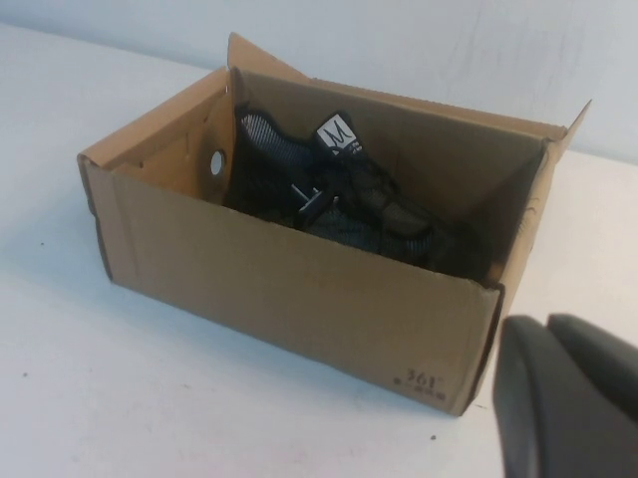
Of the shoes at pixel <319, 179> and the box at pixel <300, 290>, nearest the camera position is the box.
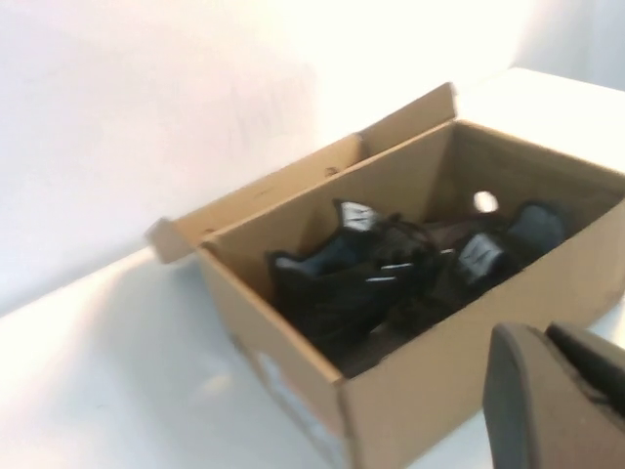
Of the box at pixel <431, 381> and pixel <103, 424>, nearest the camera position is the box at pixel <431, 381>.
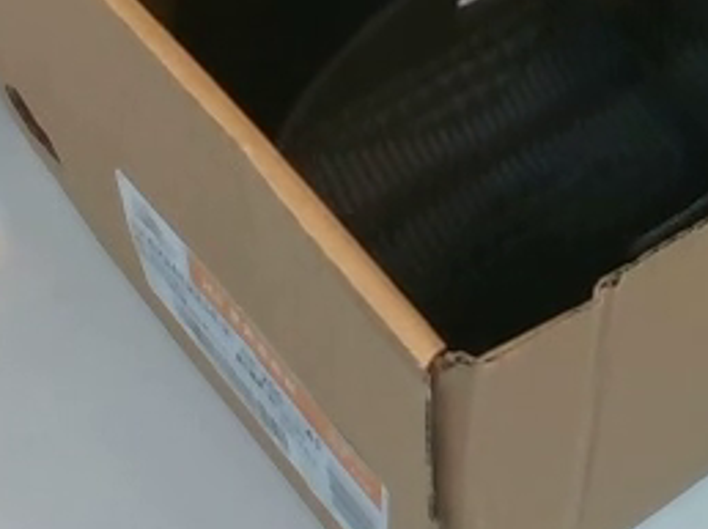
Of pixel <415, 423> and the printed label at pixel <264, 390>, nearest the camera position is pixel <415, 423>.
